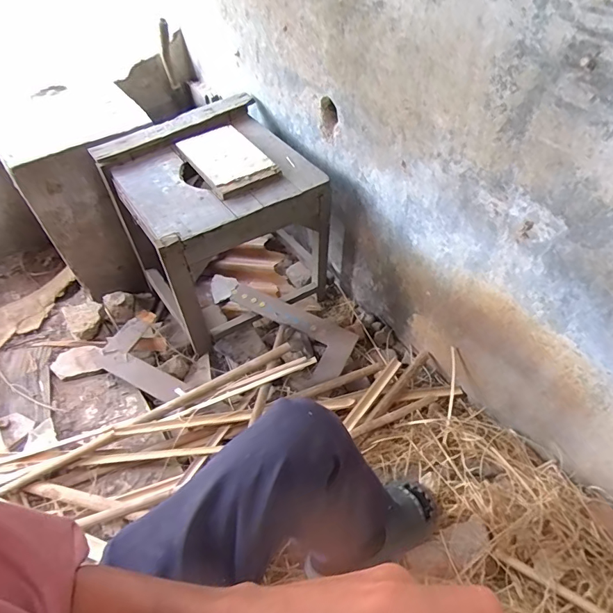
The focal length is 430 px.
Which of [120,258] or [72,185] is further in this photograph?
[120,258]

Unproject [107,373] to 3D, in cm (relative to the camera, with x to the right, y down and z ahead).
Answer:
(-51.4, 17.3, 111.5)

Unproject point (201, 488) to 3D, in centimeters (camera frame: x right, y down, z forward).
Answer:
(-11.7, 20.3, 48.2)

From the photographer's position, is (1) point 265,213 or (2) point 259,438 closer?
(2) point 259,438

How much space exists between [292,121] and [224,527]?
948 mm

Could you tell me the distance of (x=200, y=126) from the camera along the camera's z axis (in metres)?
1.08

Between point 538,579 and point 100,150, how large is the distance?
126.6cm

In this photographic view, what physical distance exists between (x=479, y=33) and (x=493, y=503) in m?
0.83

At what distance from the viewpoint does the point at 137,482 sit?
3.132 ft

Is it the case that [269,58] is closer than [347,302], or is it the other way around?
[269,58]

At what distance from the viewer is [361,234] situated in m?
1.10

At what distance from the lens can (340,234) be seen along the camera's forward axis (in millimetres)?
1192

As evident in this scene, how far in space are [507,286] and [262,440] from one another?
548 millimetres

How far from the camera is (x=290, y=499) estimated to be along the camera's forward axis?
1.619 feet

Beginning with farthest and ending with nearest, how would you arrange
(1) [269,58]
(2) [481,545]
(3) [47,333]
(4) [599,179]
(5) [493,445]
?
(3) [47,333] → (1) [269,58] → (5) [493,445] → (2) [481,545] → (4) [599,179]

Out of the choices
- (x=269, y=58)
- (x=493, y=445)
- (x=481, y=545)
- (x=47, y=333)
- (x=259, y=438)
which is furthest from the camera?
(x=47, y=333)

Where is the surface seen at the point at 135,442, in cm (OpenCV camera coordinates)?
(-39.9, 31.6, 100.7)

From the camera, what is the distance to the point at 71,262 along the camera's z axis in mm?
1215

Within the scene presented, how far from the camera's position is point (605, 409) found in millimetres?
747

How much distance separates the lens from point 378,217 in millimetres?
1005

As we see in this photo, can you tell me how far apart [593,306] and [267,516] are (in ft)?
1.89

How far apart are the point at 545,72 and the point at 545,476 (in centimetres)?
73.2

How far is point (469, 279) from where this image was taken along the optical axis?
0.85 m
